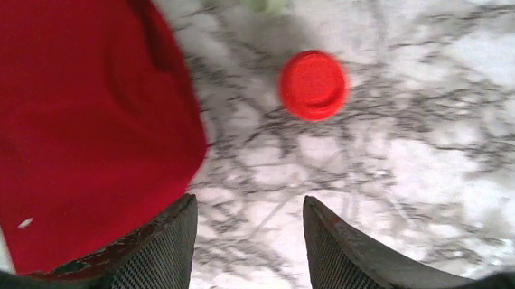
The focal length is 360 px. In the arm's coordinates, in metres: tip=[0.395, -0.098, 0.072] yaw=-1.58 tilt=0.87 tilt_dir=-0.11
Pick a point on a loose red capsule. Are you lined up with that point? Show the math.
Loose red capsule: pixel (313, 84)
Where the gripper would land, going straight down: (229, 188)
Gap right in the image ≈ 0.041 m
Gap up in the image ≈ 0.057 m
Image right, in the arm's axes = (cos(yaw), sin(yaw)) = (cos(-1.58), sin(-1.58)) = (-0.009, -1.000)
Image up, in the arm's axes = (-sin(yaw), cos(yaw)) = (1.000, -0.009)
Move = gap right × image right + gap up × image up = 0.041 × (-0.009, -1.000) + 0.057 × (1.000, -0.009) = (0.057, -0.042) m
Target = tip + move = (0.395, -0.098) + (0.057, -0.042) = (0.452, -0.140) m
Length of the move = √(0.057² + (-0.042)²) = 0.071 m
Lined up (within 0.02 m)? 0.071 ≥ 0.02, so no
